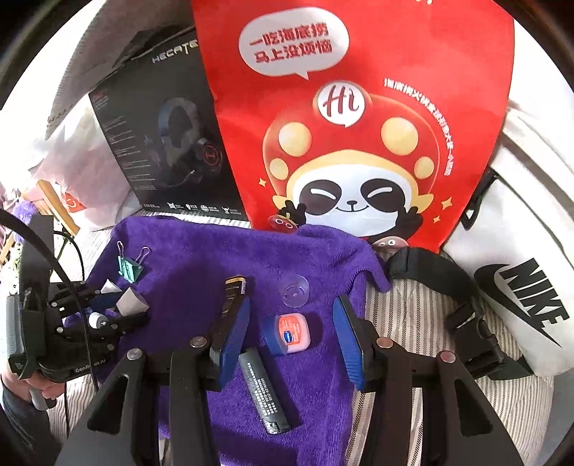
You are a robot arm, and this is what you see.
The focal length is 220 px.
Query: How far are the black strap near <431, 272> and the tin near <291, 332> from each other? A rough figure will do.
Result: That's roughly 15 cm.
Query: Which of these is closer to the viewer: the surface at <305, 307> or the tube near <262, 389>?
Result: The nearer one is the tube near <262, 389>.
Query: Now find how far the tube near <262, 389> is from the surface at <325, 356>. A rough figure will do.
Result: Looks like 6 cm.
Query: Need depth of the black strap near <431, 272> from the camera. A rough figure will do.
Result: 19 cm from the camera.
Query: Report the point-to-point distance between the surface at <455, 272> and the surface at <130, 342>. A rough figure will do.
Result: Around 36 cm.
